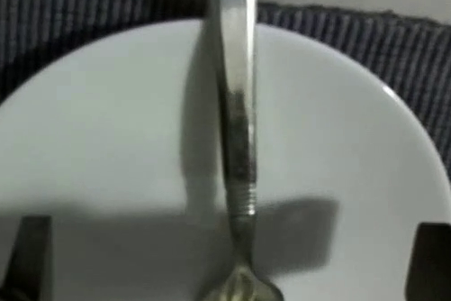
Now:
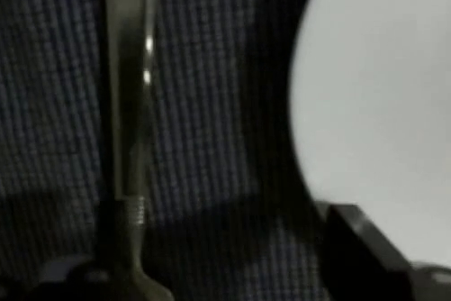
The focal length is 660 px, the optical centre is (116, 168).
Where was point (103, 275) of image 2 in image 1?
on the gripper
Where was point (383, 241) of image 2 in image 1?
on the gripper
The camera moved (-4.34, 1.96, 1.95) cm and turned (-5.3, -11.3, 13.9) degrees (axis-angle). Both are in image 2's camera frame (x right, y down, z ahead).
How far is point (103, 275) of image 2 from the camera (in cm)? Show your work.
Match in image 1: it moves with the camera, so can't triangulate
Depth by eye ≈ 12.4 cm
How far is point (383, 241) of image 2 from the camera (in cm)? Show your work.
Match in image 1: it moves with the camera, so can't triangulate
Depth by eye ≈ 14.2 cm
